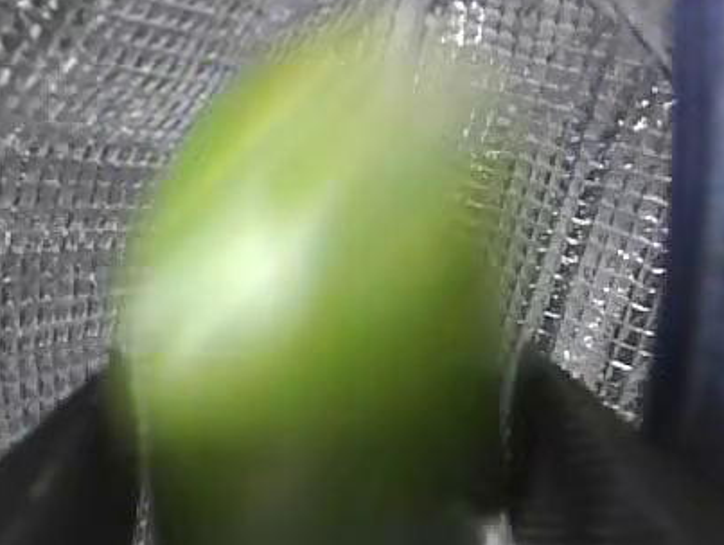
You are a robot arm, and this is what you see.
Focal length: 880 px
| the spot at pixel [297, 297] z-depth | 9.4 centimeters. |
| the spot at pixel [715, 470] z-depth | 11.5 centimeters. |
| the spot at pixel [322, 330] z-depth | 9.5 centimeters. |
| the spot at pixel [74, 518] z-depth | 9.5 centimeters. |
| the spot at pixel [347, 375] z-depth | 9.6 centimeters. |
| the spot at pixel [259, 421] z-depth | 9.7 centimeters. |
